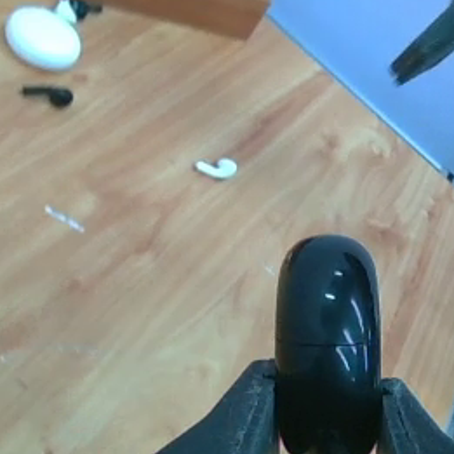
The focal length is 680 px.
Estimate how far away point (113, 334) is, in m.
0.389
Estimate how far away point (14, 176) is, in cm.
40.8
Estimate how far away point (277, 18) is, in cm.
78.6
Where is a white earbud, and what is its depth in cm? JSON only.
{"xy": [225, 167], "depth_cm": 51.7}
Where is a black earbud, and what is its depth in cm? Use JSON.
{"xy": [329, 336], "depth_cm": 12.2}
